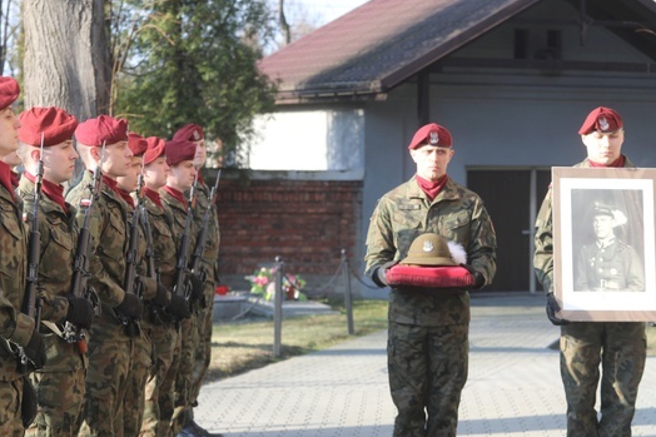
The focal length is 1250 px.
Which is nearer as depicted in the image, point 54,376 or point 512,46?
point 54,376

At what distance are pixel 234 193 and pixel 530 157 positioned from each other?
5645 mm

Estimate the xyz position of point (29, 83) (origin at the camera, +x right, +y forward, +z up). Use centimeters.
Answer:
(-238, 994, 108)

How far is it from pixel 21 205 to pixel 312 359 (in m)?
9.24

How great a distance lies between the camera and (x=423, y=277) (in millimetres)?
7163

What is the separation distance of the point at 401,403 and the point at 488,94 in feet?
54.5

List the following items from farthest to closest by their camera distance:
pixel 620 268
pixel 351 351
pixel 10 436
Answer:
1. pixel 351 351
2. pixel 620 268
3. pixel 10 436

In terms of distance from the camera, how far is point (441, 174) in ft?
24.7

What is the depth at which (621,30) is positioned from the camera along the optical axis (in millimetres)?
24068

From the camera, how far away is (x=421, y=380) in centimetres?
745

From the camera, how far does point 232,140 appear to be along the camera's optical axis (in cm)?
2101

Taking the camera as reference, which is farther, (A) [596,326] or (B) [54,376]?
(A) [596,326]

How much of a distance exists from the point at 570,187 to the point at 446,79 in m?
15.9

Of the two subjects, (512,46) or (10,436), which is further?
(512,46)

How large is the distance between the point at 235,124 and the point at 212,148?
3.73 ft

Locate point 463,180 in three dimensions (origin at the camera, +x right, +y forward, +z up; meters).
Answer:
(2.54, 23.35, 0.70)

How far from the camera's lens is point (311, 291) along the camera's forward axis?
872 inches

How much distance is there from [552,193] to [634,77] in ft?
56.0

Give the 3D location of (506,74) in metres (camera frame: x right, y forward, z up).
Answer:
(3.36, 23.55, 2.71)

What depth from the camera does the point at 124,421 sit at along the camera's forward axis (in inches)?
256

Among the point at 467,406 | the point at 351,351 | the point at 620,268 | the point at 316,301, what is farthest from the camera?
the point at 316,301

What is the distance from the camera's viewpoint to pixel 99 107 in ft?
32.7

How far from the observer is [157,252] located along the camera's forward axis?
7.76 meters
